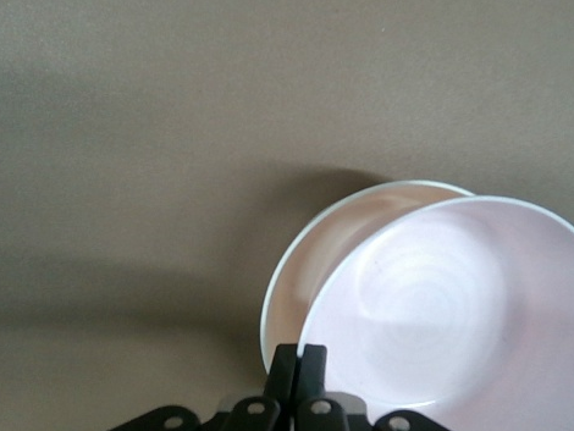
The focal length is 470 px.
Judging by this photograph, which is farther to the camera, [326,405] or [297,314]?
[297,314]

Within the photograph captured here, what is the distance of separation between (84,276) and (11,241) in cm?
3.1

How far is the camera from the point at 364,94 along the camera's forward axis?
202 millimetres

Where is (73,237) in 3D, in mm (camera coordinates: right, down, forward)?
(-88, 9, 204)

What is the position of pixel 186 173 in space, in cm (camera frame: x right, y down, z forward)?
(-4.2, -1.7, 20.3)

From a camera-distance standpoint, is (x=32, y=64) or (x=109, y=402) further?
(x=109, y=402)

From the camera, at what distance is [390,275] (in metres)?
0.192

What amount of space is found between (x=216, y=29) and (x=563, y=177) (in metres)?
0.172

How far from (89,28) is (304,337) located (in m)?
0.144

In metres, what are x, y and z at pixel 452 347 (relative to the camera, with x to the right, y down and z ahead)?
(0.070, 0.056, 0.196)

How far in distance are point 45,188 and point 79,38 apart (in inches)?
2.41

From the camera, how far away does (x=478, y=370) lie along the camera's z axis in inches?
7.56

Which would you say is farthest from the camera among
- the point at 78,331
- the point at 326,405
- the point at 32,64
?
the point at 78,331

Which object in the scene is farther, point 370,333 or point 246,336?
point 246,336

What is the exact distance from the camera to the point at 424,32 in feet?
0.651

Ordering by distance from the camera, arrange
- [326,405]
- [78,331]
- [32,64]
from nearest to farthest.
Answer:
[326,405], [32,64], [78,331]

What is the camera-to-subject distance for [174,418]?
11.7 cm

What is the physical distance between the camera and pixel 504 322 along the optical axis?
188 mm

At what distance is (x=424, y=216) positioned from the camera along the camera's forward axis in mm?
184

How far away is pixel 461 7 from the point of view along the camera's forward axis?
19.7 centimetres

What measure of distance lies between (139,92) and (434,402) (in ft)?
0.580

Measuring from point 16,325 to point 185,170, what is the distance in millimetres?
97

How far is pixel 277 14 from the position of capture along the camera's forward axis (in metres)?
0.193
